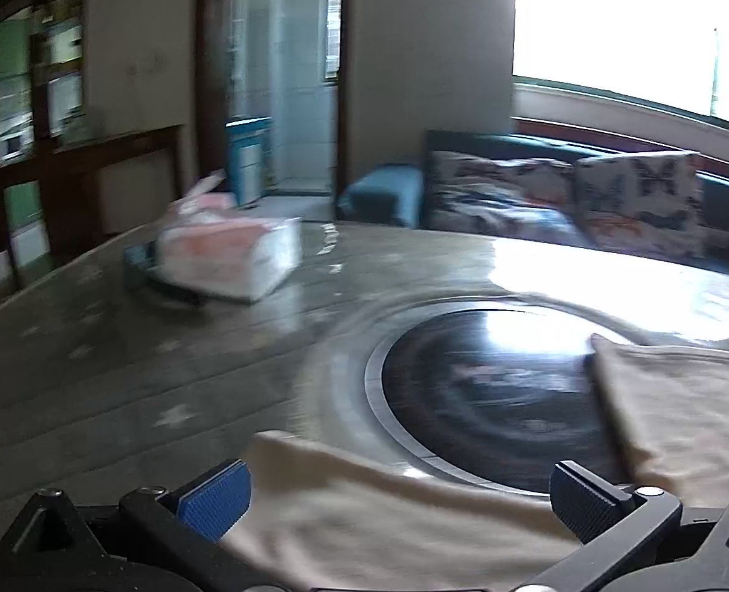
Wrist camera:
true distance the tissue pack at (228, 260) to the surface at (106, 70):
2.64m
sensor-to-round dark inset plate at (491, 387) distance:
0.31m
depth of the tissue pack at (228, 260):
0.42m
